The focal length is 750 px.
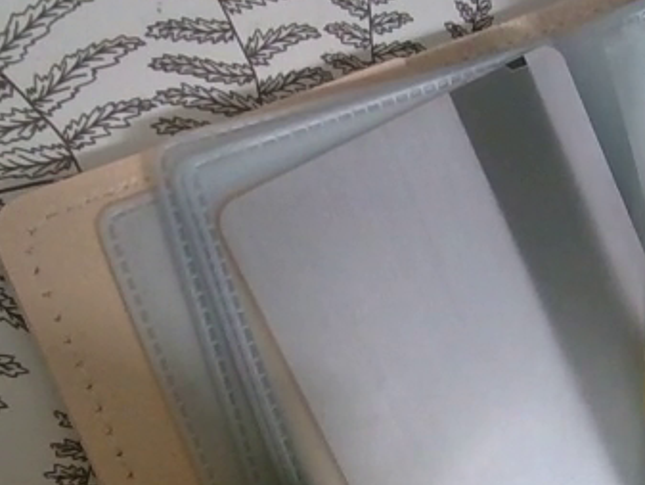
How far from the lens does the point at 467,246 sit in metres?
0.102

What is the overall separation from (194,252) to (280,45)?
1.25 inches

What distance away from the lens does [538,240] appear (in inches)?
4.16

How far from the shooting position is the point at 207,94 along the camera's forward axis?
9.8 cm

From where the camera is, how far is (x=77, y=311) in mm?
86

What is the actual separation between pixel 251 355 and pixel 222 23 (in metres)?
0.043

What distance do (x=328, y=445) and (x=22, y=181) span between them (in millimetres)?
50

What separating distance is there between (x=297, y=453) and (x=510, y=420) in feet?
0.101

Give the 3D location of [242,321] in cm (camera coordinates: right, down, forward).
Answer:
(-1.0, 1.0, 9.1)

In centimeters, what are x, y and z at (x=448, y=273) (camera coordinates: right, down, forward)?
(1.7, 0.4, 10.1)

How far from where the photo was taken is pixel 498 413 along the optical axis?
0.335 ft

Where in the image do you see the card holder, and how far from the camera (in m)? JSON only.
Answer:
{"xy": [62, 340], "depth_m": 0.086}

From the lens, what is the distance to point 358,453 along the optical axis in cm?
9.5

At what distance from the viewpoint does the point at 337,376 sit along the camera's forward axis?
9.4 centimetres

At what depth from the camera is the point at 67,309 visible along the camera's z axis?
0.086 m

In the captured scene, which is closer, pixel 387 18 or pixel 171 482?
pixel 171 482
